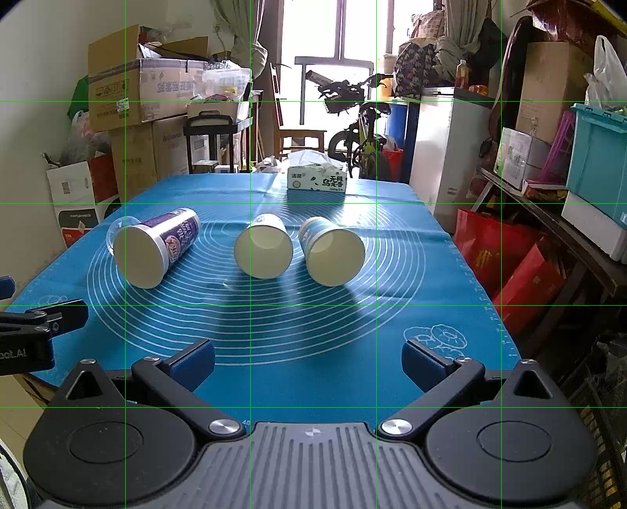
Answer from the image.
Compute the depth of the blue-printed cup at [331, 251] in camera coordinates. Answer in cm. 32.3 cm
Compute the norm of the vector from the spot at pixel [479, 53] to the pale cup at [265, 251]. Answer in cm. 215.3 cm
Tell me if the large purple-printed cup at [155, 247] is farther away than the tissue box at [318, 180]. no
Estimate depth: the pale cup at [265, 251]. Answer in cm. 33.4 cm
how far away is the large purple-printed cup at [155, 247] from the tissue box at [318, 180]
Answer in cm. 41.9 cm
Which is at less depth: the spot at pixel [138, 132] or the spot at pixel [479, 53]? the spot at pixel [138, 132]
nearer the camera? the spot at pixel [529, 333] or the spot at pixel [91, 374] the spot at pixel [91, 374]
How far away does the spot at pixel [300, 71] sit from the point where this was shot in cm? 265.6 cm
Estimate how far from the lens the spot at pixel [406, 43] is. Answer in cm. 163.7 cm
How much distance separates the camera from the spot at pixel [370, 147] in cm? 117.4 cm
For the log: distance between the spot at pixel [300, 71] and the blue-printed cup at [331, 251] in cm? 323.3 cm
